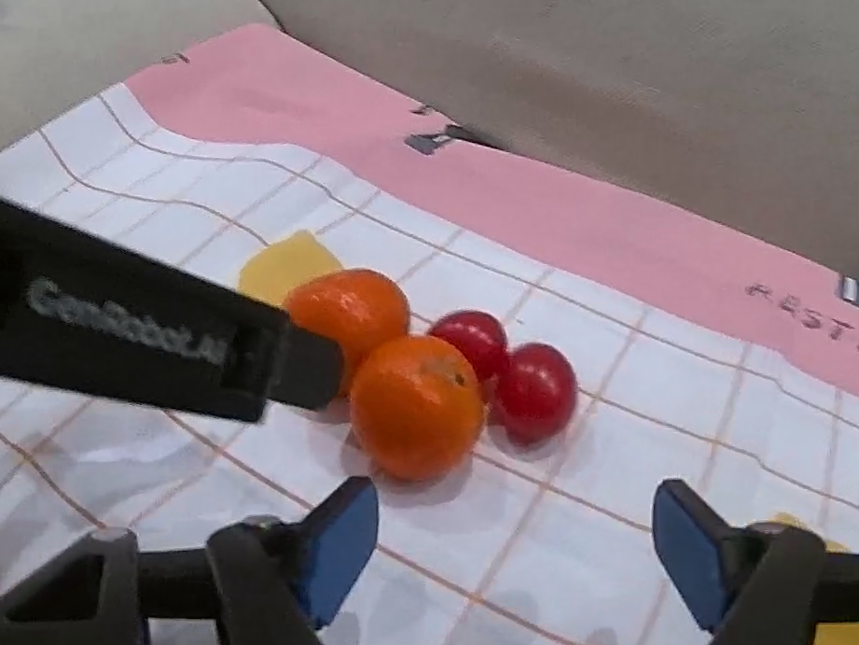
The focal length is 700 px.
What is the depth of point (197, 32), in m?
0.454
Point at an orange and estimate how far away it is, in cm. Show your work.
Position in the image: (413, 403)
Edge pixels: (371, 353), (461, 460)
Apparent size = √((461 − 371)² + (460 − 353)²) = 140 px
Actual size ≈ 4.3 cm
Depth = focal length × actual size ÷ apparent size = 700 × 4.3 ÷ 140 = 21.5 cm
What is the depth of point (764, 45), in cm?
37.7
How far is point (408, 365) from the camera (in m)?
0.210
